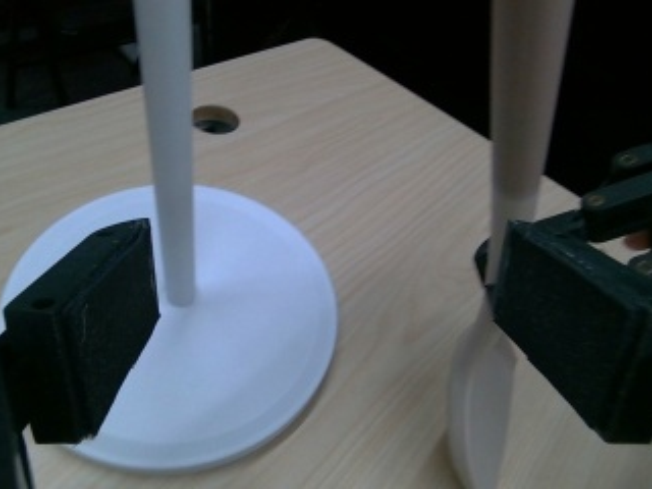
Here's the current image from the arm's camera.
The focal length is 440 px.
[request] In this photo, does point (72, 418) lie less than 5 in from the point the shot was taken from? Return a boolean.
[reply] true
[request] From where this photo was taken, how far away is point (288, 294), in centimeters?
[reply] 30.4 cm
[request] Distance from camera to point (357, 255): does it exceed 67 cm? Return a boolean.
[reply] false
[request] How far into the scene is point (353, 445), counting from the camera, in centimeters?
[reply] 25.8 cm
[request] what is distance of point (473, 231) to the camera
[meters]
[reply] 0.412 m
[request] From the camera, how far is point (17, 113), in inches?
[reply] 49.9 in
